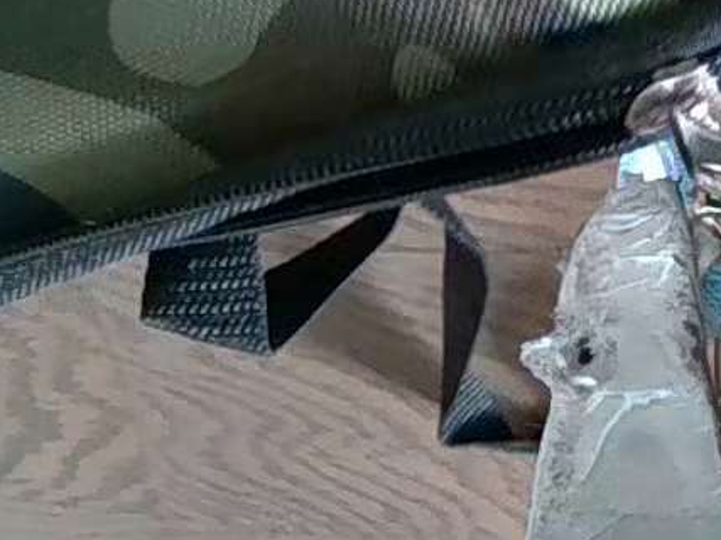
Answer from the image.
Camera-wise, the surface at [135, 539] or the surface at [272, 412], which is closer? Looks like the surface at [272, 412].
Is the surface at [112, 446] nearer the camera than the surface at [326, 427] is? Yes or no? No.
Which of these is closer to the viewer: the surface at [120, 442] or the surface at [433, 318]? The surface at [433, 318].
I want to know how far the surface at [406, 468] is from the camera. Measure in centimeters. 43.3 cm.
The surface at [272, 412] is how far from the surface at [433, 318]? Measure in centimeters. roughly 9.4 cm
